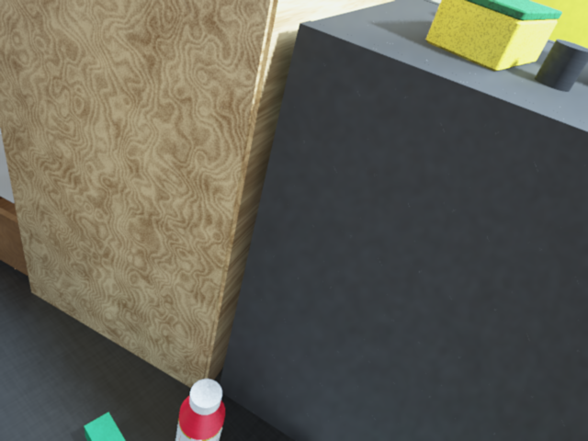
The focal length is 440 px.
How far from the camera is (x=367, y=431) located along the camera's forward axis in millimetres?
456

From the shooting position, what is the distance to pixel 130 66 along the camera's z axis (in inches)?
13.72

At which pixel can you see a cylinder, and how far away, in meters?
(562, 65), 0.301 meters

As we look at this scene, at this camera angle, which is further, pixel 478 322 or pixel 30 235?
pixel 30 235

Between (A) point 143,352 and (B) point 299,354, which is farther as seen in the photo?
(A) point 143,352

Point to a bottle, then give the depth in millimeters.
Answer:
(201, 413), 420 millimeters

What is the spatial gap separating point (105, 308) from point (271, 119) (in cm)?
34.3

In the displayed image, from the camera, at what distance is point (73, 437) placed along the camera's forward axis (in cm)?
47.5

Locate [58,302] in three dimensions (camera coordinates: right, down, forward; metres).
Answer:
(-0.315, 0.110, 0.588)

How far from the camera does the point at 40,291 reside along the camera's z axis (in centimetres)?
59.4

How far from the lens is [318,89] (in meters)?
0.307

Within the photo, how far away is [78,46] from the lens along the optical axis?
0.361 meters

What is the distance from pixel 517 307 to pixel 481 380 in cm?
8.2

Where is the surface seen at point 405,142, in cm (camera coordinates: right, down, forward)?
(7.5, -5.2, 29.6)

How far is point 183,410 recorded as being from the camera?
1.430 ft

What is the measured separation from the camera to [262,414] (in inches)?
21.03

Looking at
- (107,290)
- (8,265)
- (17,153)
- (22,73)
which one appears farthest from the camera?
(8,265)

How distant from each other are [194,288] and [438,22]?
326mm

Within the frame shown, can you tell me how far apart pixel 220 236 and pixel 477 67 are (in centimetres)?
24.7
